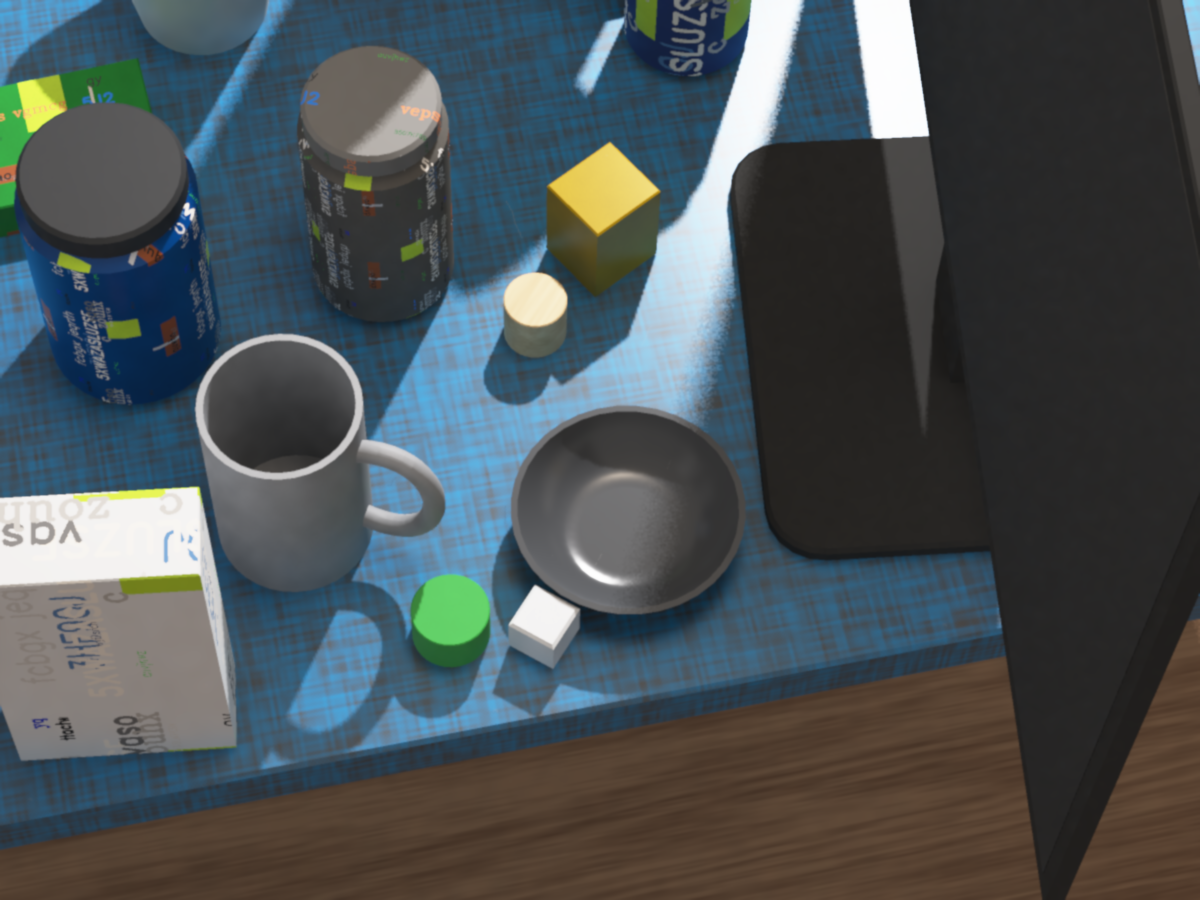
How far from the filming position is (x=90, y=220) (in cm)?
128.3

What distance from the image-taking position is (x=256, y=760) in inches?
51.89

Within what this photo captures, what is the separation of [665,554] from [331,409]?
0.162m

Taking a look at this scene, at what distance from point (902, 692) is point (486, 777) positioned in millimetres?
276

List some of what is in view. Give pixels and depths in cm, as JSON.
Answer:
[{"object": "cylinder", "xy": [450, 620], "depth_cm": 132.6}, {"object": "box", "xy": [112, 626], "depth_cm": 120.6}]

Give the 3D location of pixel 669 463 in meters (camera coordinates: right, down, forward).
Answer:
(0.031, 0.006, 1.381)

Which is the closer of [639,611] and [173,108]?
[639,611]

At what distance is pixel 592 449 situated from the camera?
54.33 inches

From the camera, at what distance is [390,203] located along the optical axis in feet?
4.368

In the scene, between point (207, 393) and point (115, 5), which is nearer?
point (207, 393)

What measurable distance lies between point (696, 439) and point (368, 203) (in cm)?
18.1

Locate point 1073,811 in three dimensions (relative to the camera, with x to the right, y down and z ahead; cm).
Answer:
(17.4, 13.3, 112.8)

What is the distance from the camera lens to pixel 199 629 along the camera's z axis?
1.215 m

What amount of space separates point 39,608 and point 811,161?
462 millimetres

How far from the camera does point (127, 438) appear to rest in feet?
4.566

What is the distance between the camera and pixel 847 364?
55.37 inches

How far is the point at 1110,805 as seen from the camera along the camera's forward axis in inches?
77.23

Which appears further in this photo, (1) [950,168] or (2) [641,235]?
(2) [641,235]
